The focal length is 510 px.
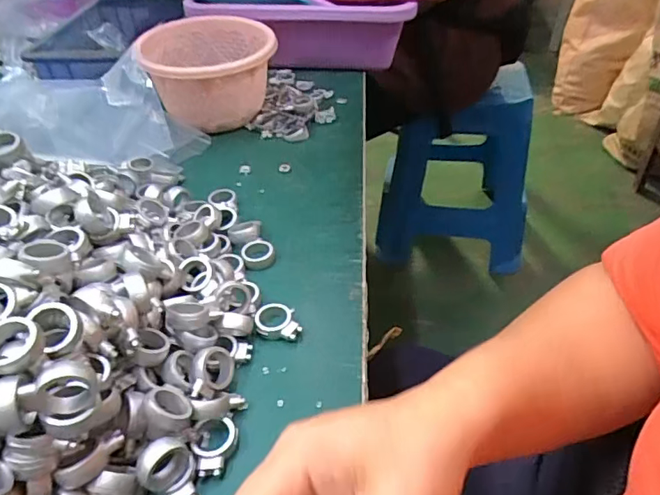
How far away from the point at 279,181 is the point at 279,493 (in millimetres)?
347

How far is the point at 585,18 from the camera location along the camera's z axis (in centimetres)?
146.3

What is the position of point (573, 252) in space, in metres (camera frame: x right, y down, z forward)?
(0.659, 0.012, 1.376)

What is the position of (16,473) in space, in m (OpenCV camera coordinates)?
(-0.144, 0.104, 0.234)

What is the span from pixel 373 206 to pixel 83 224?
1290mm

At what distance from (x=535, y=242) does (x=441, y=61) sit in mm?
607

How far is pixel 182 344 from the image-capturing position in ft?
1.052

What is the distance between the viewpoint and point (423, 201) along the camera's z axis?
58.76 inches

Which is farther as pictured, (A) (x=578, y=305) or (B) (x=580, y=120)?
(B) (x=580, y=120)

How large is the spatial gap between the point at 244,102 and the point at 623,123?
4.168 ft

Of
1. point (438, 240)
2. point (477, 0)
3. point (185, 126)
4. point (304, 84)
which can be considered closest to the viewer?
point (185, 126)

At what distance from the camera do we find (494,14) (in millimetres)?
974

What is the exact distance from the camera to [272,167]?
1.707 feet

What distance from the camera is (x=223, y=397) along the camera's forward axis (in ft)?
0.999

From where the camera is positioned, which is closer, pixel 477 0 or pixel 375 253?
pixel 477 0

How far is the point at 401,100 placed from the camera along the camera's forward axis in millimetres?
1124

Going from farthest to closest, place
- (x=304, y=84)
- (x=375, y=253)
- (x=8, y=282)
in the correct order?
(x=375, y=253) > (x=304, y=84) > (x=8, y=282)

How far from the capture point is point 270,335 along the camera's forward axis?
348 millimetres

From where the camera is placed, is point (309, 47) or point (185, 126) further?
point (309, 47)

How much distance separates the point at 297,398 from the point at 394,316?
3.475ft

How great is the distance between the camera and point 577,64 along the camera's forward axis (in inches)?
62.20

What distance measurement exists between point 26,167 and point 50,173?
0.017m

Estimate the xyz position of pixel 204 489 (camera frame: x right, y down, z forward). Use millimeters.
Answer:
(-68, 131, 274)
